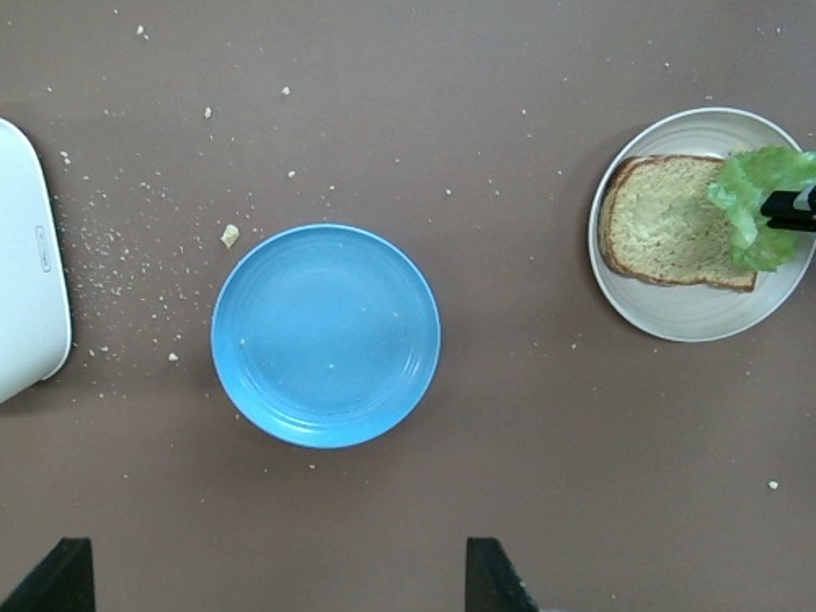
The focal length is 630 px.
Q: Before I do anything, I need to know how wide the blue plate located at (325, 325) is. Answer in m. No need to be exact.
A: 0.20
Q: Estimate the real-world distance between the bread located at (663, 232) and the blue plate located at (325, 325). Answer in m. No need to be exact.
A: 0.30
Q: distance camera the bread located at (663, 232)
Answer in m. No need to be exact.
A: 0.54
